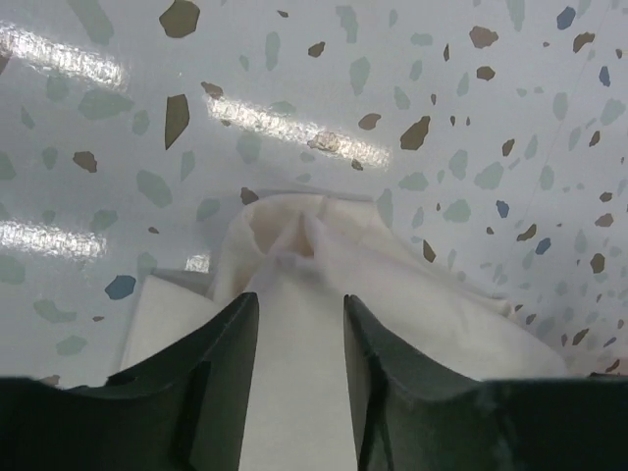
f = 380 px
How far does the camera sit from the surface at x=479, y=140?
(A) 54.4 cm
(B) 11.3 cm
(C) 24.8 cm
(D) 5.2 cm

C

the surface at x=508, y=370 further from lens than the surface at x=256, y=250
(A) Yes
(B) No

A

does the surface at x=397, y=39 sit further than 9 cm away from the lens
(A) No
(B) Yes

B

If I'm looking through this camera, how far away is the surface at x=266, y=50?
(A) 19.1 cm
(B) 11.7 cm

A

please estimate depth for the surface at x=190, y=36
(A) 17.8 cm
(B) 32.1 cm

A

So how far away from us is the surface at x=372, y=43 in this picture?
(A) 20.8 cm
(B) 44.1 cm

A

